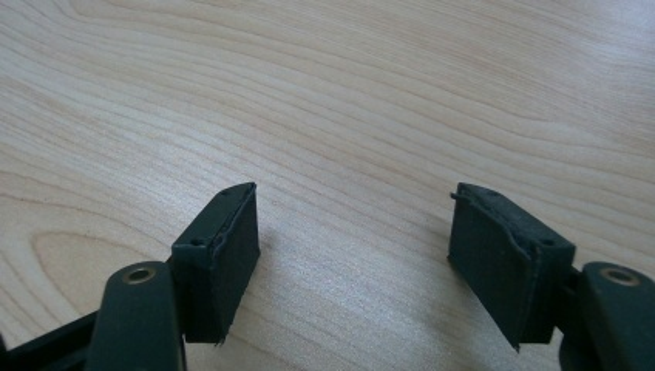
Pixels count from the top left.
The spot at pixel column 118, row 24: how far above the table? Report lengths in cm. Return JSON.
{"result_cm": 0.0}
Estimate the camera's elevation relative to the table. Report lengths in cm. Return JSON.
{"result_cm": 10.3}
